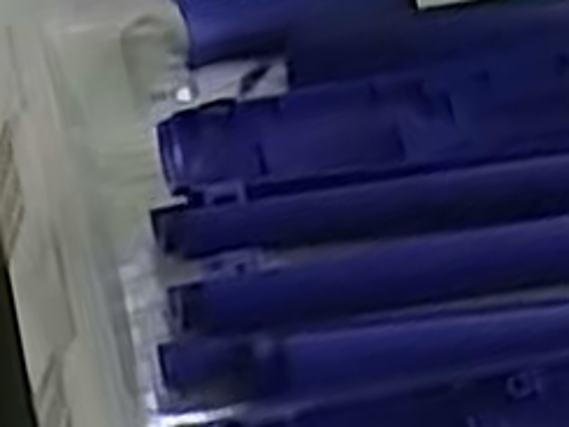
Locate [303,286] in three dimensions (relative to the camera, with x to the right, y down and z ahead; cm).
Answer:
(0.5, 2.0, 47.7)

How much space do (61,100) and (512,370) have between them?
18.3 cm

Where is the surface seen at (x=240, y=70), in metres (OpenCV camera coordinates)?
(-0.015, -0.049, 0.582)

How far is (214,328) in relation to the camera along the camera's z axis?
469 millimetres

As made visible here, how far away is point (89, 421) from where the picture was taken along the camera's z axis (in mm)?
448

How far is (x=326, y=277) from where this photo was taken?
48.3cm

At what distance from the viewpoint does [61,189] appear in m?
0.524

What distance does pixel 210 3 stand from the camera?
59.9 cm

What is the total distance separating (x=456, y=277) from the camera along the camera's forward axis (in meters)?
0.495

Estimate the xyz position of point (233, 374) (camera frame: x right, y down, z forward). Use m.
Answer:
(-0.014, 0.043, 0.457)

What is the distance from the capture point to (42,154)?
1.742 ft

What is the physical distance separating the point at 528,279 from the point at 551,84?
7.0 cm

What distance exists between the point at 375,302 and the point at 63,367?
0.091 meters

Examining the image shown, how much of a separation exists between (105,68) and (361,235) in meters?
0.132

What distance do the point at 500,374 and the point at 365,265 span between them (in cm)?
5.6

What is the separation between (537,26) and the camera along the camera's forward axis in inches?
21.63

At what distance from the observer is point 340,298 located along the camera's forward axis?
48.1 cm
